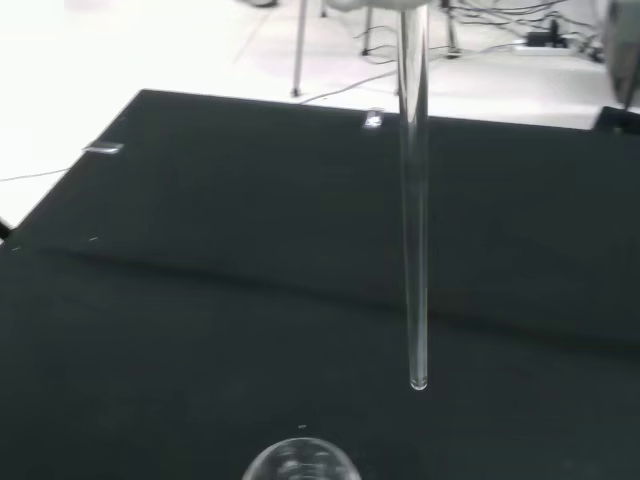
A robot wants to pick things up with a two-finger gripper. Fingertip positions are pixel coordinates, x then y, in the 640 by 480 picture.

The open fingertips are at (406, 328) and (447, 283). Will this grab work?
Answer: No

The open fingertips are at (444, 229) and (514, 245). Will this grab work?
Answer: No

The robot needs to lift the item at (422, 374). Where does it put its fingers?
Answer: [[400, 242], [440, 251]]

